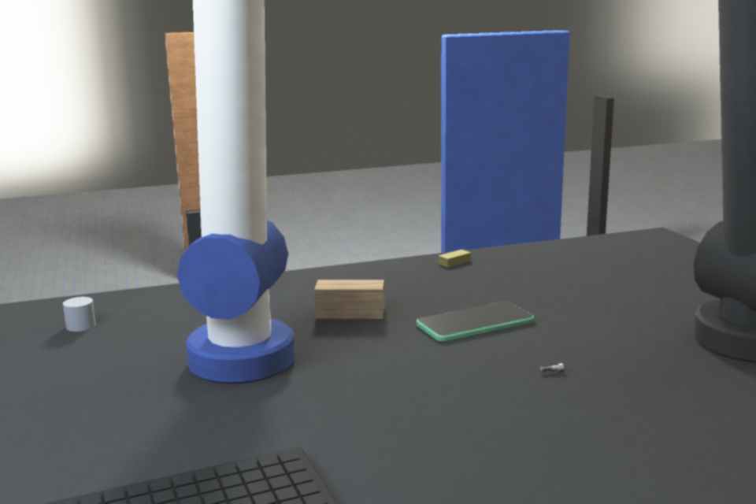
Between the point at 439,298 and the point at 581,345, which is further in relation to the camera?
the point at 439,298

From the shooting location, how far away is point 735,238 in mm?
963

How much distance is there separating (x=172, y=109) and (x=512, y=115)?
1.516 m

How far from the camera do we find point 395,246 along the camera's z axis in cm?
402.1

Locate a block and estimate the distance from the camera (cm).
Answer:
(350, 298), 111.7 cm

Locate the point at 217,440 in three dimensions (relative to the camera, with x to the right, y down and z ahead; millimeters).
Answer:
(-156, 184, 825)

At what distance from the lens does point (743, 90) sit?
2.923 feet

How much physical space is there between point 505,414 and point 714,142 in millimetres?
6205

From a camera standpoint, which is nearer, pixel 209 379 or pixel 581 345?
pixel 209 379

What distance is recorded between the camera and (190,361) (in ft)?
3.157

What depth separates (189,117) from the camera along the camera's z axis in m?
3.386

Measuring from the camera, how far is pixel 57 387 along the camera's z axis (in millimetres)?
943

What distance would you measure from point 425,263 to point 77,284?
103.08 inches

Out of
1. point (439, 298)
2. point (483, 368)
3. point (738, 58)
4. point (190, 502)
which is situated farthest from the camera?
point (439, 298)

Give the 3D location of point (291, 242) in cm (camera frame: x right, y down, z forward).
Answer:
(-42.2, -4.8, 413.1)

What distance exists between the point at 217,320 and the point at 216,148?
0.197 metres

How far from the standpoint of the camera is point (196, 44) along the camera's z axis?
871 millimetres

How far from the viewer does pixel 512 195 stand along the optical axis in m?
2.528

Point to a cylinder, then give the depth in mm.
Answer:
[79, 313], 1094 mm
